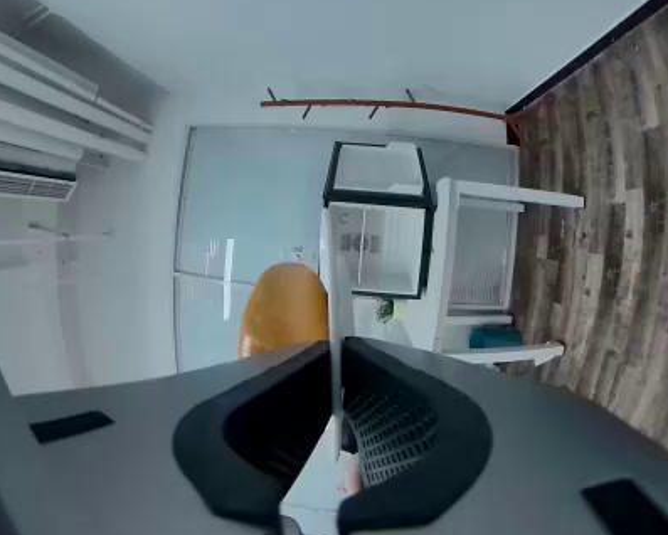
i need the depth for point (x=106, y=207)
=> ~5 feet
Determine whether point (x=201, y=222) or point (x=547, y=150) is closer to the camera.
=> point (x=547, y=150)
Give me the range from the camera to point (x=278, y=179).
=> ~5 feet
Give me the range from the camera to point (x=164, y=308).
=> ~6 feet
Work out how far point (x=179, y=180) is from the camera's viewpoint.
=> ~5 feet
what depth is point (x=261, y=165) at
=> ~5 feet
